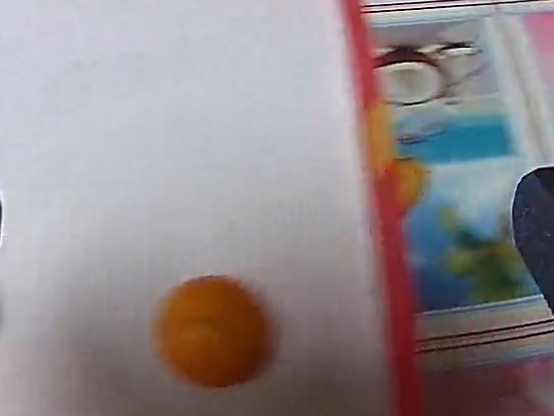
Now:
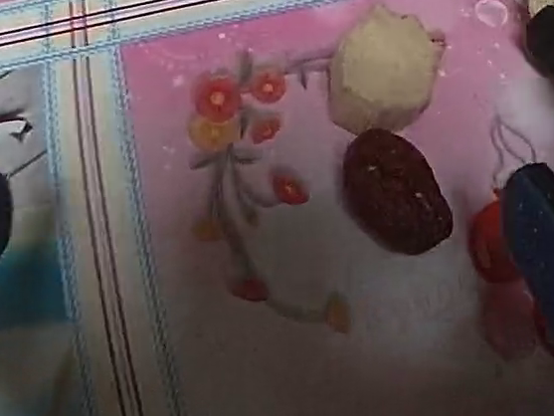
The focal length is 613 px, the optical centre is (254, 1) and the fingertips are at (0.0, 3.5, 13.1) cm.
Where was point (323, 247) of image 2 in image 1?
out of view
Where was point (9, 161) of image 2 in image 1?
[466, 69]
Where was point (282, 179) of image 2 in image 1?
out of view
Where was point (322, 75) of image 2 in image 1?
out of view
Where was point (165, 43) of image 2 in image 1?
[549, 16]
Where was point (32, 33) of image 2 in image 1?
[466, 2]
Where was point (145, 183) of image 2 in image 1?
[550, 85]
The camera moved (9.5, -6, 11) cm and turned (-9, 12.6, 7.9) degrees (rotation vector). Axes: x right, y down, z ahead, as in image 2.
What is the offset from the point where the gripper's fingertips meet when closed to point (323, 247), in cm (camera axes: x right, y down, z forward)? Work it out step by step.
In image 1: out of view, so can't triangulate
Estimated depth: about 12.9 cm
Right of the camera: about 1.6 cm
Down from the camera: about 5.5 cm
From the fingertips = (right, down, depth) - fingertips = (1.6, 5.5, 12.9) - (0.0, 3.5, 13.1) = (1.6, 2.0, -0.2) cm
If I closed now, would that point be between the fingertips? no
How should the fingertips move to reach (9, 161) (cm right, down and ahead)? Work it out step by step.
In image 1: (466, 69)
Lens distortion: too large to triangulate
Estimated depth: about 14.3 cm
Right of the camera: about -6.2 cm
Down from the camera: about 4.1 cm
From the fingertips = (right, down, depth) - fingertips = (-6.2, 4.1, 14.3) - (0.0, 3.5, 13.1) = (-6.2, 0.6, 1.2) cm
If I closed now, would that point be between the fingertips? no
